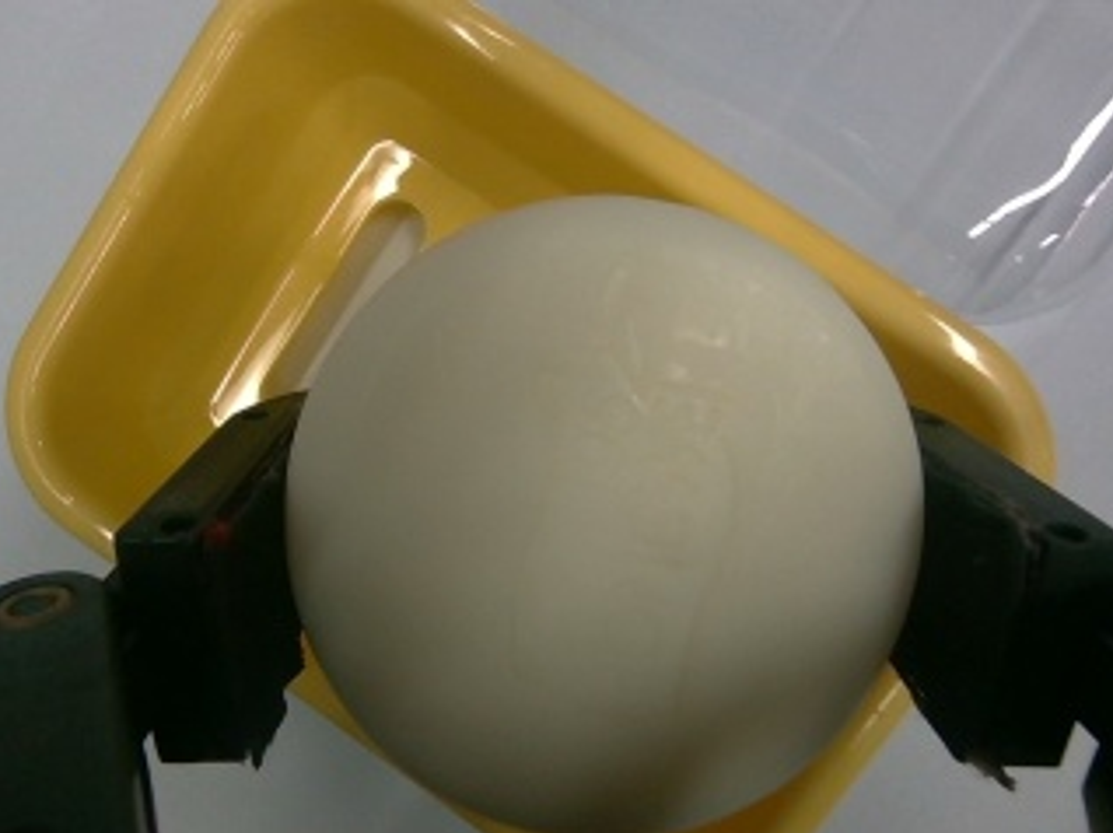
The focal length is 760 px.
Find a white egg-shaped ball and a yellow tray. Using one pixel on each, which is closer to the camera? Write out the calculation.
White egg-shaped ball: pixel (607, 488), depth ≈ 6.7 cm
Yellow tray: pixel (355, 110), depth ≈ 13.0 cm
Comparison: 6.7 < 13.0
Closer to the camera: white egg-shaped ball
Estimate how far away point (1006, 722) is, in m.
0.071
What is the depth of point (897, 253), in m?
0.129
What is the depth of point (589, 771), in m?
0.068
